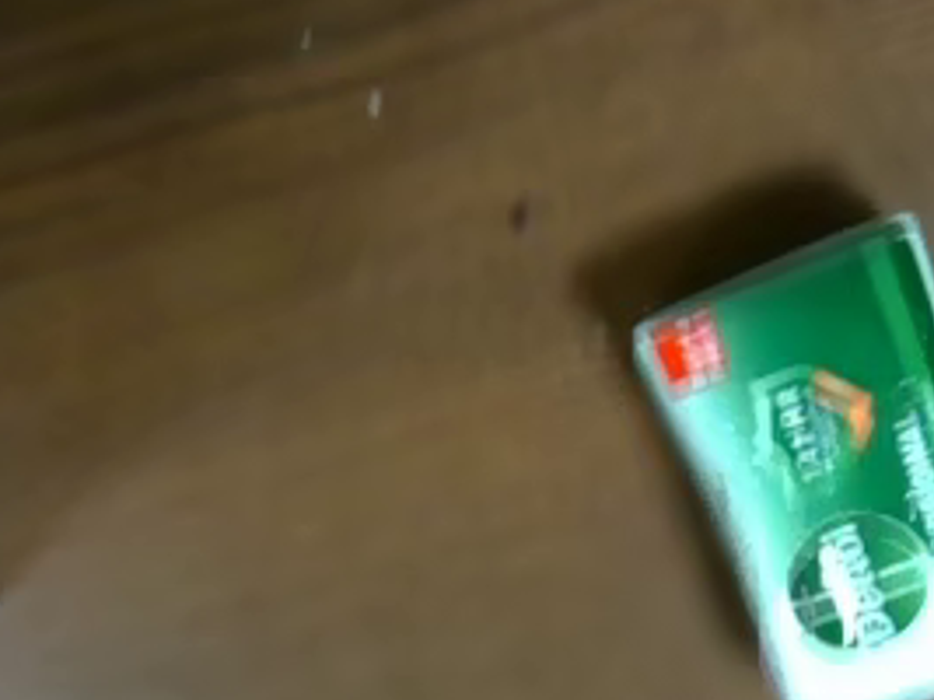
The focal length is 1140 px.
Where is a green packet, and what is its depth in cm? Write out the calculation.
Pixel: (795, 365)
Opposite edges: (768, 268), (929, 698)
Size in the image = √((929 - 768)² + (698 - 268)²) = 459 px
Physical size ≈ 8.9 cm
Distance from the camera = focal length · physical size / size in the image = 1140 · 8.9 / 459 = 22.1 cm
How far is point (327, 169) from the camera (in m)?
0.236
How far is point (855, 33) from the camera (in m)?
0.223
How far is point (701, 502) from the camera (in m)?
0.245
